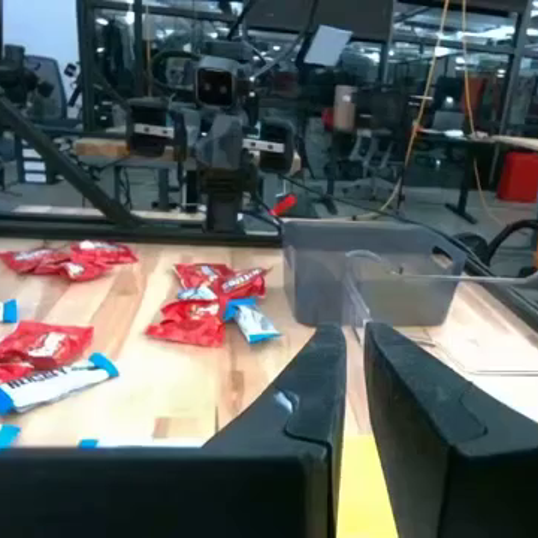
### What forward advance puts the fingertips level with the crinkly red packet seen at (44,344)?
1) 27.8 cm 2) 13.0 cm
1

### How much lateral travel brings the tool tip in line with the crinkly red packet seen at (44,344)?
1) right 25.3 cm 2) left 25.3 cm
2

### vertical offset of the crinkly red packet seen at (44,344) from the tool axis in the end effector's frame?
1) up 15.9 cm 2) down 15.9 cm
2

